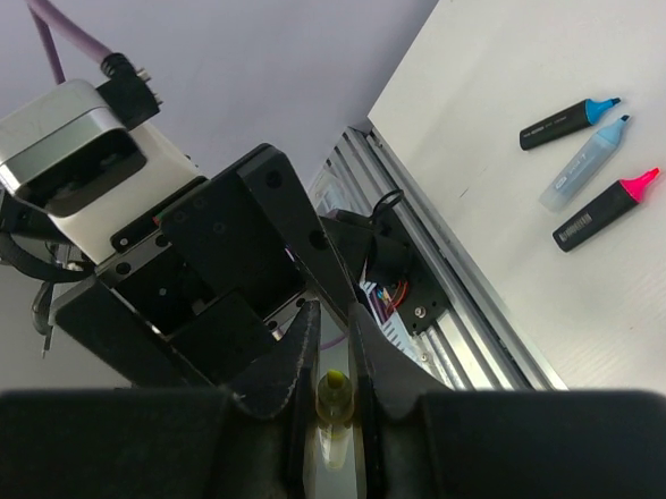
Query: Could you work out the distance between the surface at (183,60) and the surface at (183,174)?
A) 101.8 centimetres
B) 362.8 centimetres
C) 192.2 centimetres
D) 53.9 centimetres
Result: D
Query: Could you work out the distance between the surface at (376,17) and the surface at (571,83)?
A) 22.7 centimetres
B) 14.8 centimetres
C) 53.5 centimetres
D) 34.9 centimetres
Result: D
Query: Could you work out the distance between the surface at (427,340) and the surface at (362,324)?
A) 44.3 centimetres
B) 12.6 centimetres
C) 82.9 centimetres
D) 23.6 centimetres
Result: A
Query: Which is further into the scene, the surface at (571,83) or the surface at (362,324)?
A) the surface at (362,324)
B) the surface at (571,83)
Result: B
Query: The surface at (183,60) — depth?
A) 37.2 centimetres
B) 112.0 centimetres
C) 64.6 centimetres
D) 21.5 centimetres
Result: C
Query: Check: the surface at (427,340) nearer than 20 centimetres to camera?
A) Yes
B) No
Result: B
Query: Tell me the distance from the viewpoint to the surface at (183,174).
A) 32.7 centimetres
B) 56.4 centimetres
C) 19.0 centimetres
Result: C
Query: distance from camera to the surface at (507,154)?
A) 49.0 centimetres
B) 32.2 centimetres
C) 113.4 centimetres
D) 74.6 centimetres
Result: A
